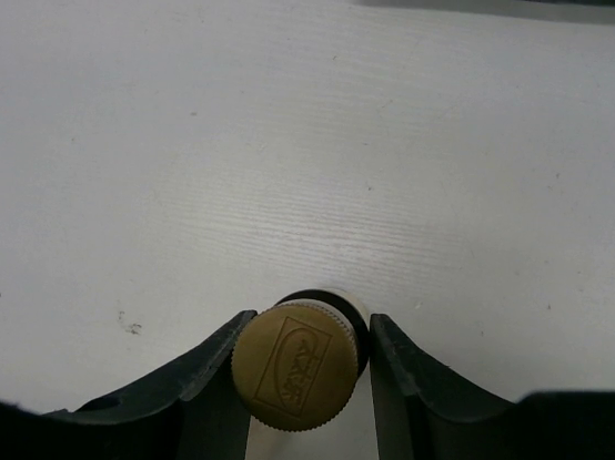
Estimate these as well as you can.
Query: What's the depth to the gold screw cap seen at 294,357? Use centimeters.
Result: 10.0
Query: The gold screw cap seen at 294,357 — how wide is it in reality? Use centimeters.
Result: 2.9
